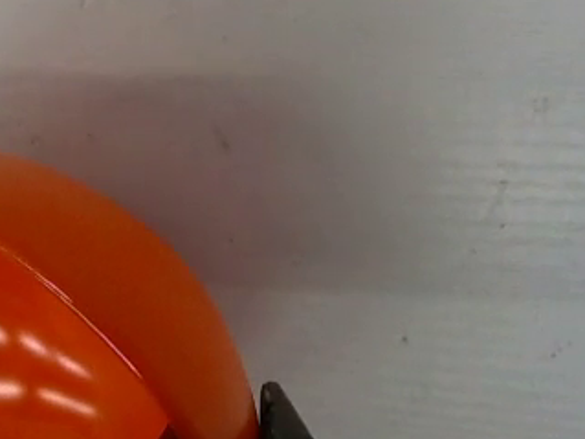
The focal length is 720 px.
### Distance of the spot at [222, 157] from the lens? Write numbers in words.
Fifteen centimetres.

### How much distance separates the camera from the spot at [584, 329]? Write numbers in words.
Sixteen centimetres.

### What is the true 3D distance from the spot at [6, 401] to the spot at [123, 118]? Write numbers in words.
Seven centimetres.

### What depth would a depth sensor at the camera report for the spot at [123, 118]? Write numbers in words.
Fifteen centimetres.

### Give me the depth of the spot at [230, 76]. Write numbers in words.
Fifteen centimetres.

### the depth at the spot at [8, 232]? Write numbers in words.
Nine centimetres.

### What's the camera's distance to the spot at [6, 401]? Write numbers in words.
Fifteen centimetres.

